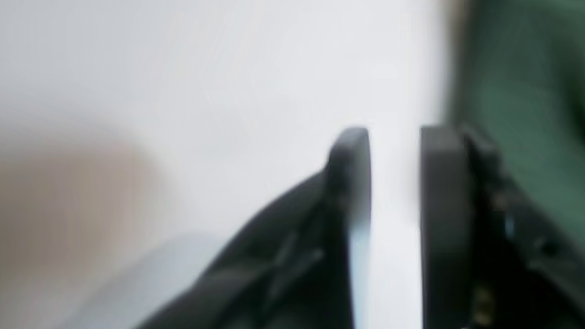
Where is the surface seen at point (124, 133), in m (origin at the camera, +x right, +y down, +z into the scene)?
(-0.044, -0.008, 0.164)

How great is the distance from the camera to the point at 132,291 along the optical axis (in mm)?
157

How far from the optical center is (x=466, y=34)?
0.190 metres

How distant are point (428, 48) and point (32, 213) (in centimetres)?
12.5

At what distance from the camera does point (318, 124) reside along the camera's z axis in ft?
0.573

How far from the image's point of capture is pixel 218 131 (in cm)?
16.9

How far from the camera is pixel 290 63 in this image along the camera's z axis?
177mm

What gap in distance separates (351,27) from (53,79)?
0.085m

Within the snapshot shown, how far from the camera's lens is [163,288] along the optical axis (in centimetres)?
15.9

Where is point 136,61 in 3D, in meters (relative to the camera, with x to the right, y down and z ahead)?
(-0.041, -0.028, 0.168)

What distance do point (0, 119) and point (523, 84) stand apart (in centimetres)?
15.6

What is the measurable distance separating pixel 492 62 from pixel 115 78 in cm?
11.8

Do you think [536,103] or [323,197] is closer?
[323,197]

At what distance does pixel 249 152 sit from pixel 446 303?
8.8cm

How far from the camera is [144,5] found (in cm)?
17.2

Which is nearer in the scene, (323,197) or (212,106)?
(323,197)

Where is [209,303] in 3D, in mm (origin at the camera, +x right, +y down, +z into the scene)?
(-10, 18, 75)

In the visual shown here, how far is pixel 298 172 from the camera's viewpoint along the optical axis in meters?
0.171

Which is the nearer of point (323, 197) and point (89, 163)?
point (323, 197)

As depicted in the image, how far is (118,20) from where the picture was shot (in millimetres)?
170

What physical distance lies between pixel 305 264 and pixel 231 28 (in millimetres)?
107
